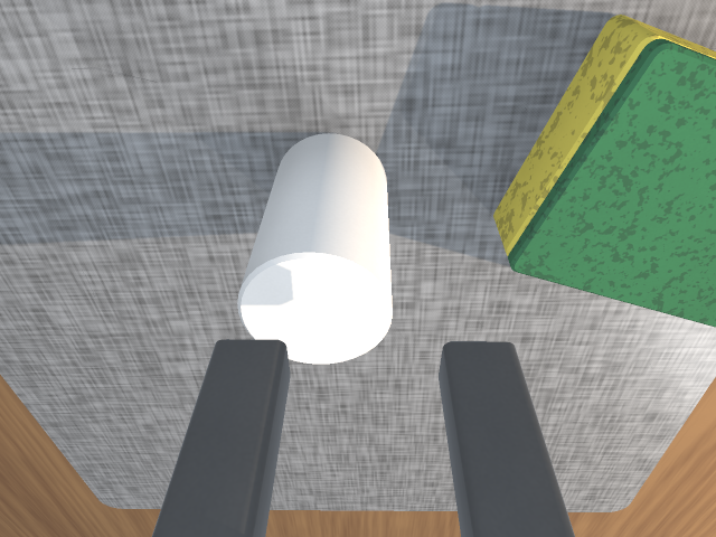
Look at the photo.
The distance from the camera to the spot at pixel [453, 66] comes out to 149 mm.
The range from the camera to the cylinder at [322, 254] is 112 mm.
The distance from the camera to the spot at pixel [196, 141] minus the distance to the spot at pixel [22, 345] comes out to -69 mm.
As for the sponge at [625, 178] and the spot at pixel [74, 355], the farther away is the spot at pixel [74, 355].
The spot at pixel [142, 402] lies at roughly 262 mm from the camera.
